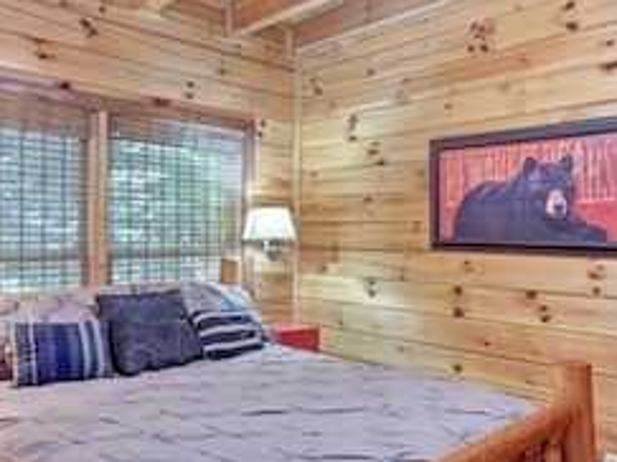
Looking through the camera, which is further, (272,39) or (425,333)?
(272,39)

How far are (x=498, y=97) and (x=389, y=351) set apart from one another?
1.54 meters

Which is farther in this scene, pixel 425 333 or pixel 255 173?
pixel 255 173

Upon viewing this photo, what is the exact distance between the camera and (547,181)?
116 inches

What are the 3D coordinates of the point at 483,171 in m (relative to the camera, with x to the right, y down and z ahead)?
(0.89, -0.31, 3.23)

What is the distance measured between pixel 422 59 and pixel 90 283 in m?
2.15

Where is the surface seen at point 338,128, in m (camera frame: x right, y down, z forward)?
(0.21, -0.66, 4.10)

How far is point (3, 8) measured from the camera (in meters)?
3.17

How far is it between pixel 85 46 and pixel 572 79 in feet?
8.00

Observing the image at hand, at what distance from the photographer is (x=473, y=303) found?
3309 millimetres

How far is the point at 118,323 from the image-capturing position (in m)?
2.87

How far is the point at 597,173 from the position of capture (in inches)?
109

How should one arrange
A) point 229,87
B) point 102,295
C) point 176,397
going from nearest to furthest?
1. point 176,397
2. point 102,295
3. point 229,87

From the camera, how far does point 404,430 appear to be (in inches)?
76.2

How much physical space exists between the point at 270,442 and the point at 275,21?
109 inches

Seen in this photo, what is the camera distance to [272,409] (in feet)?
7.17

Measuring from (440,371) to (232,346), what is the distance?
1.15m

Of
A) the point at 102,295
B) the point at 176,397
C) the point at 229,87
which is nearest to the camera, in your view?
the point at 176,397

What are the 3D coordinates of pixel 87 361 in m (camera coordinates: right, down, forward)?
(-0.87, 0.52, 2.67)

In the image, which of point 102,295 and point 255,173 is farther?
point 255,173

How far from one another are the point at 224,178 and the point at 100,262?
96 centimetres

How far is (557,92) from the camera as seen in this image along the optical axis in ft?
9.63

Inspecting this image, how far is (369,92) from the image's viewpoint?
3890 mm
